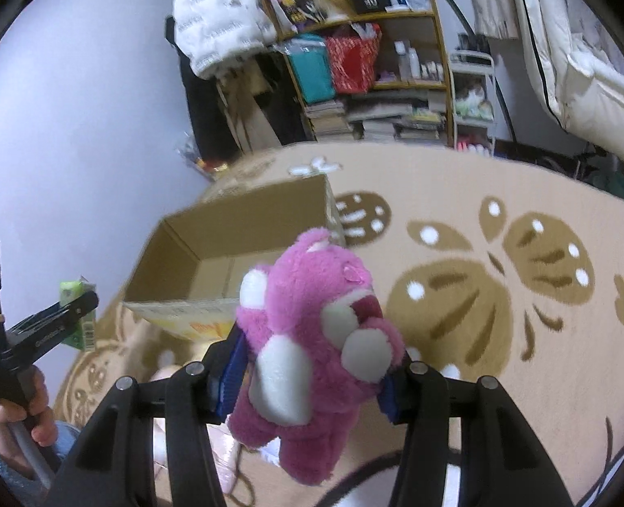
closer to viewer the spot at pixel <264, 294> vs the spot at pixel <452, 313> - the spot at pixel <264, 294>
the spot at pixel <153, 102> depth estimate - 0.92 metres
the spot at pixel <309, 118> → the spot at pixel <301, 320> length - 1.20 metres
camera range to the spot at pixel <301, 320> - 0.09 metres
distance camera to the spot at pixel <309, 118> - 1.08 metres
